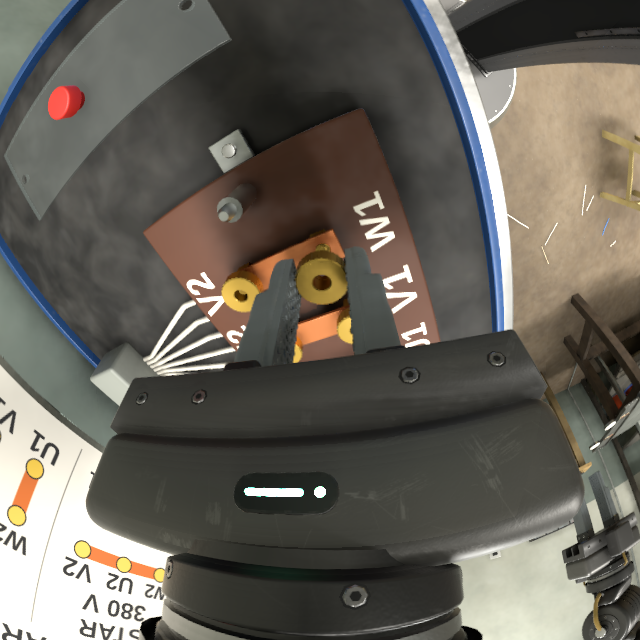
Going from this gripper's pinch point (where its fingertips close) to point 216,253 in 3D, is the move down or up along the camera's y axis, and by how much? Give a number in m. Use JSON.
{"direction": "up", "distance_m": 0.020}

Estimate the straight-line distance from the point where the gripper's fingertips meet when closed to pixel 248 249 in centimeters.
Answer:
6.5

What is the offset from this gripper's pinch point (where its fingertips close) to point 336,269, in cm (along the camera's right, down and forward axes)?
(0.7, 0.3, -1.6)

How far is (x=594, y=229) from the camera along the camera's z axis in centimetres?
103.4

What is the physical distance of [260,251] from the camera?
7.41 inches

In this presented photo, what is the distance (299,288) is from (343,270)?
2.4 cm

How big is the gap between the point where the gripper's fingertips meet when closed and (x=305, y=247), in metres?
0.03

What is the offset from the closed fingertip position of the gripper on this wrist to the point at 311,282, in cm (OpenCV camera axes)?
(-0.5, 0.8, -1.1)

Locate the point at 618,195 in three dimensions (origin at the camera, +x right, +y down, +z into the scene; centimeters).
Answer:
(165.1, -68.8, 87.7)

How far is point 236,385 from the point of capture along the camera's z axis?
6.7cm

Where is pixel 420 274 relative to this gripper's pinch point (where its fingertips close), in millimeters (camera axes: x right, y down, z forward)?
(70, -6, 45)

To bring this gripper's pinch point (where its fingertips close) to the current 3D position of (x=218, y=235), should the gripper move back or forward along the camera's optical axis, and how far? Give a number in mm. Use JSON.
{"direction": "forward", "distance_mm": 30}

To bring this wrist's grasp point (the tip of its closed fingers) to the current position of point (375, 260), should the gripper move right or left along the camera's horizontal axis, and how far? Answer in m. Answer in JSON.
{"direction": "right", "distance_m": 0.036}

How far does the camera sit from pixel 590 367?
1.27m

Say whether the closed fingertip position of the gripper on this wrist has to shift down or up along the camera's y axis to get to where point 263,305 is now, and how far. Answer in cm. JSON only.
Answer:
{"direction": "down", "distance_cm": 2.1}

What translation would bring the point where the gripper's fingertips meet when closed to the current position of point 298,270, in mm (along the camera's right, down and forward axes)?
(-11, 3, -14)

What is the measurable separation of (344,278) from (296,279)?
0.076ft

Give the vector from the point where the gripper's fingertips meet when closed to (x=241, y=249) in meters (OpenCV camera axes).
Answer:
(-0.054, -0.021, 0.037)

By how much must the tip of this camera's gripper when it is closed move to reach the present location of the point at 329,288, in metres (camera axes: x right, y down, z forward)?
(0.003, 0.011, -0.009)

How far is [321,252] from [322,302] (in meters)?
0.03
